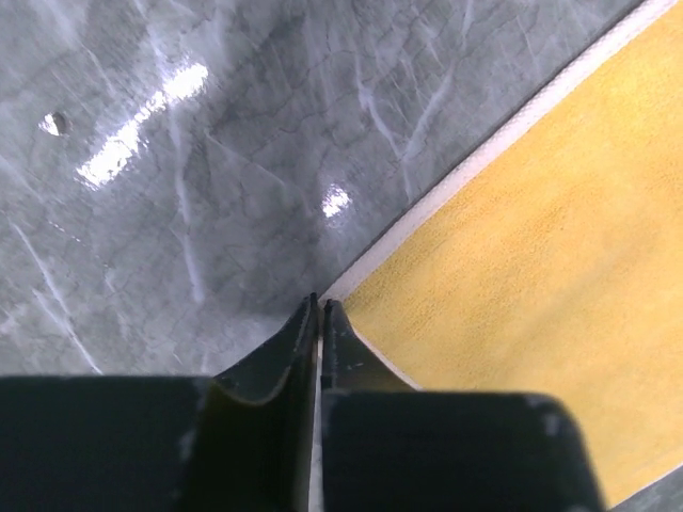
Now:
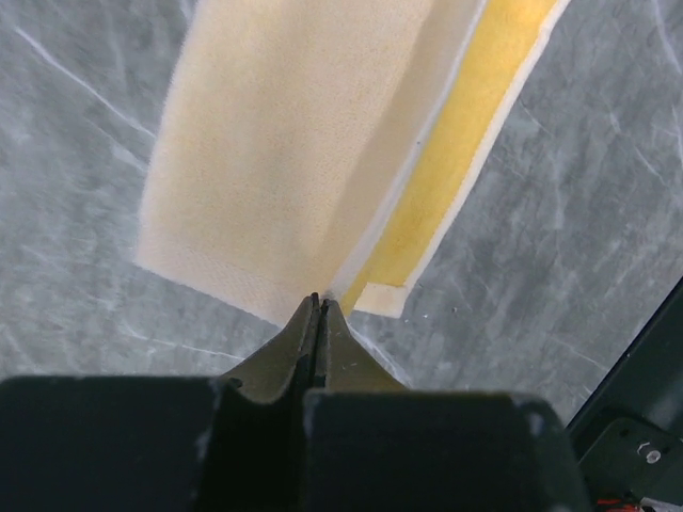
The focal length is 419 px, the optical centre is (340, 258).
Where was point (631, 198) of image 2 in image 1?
out of view
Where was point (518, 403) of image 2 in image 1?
on the gripper
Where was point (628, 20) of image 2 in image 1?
out of view
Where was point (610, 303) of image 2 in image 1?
out of view
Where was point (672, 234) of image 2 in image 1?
out of view
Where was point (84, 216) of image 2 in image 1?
hidden
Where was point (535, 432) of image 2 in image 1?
on the gripper
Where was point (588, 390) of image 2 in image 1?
out of view
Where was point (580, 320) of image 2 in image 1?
out of view
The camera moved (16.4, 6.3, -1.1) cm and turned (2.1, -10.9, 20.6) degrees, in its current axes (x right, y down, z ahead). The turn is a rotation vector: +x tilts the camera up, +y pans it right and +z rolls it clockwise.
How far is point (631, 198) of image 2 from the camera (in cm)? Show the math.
Same point in image 1: out of view, so can't triangulate
Estimated depth: about 21.4 cm
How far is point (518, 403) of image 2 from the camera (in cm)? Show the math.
Same point in image 1: it moves with the camera, so can't triangulate
Estimated depth: about 3.3 cm
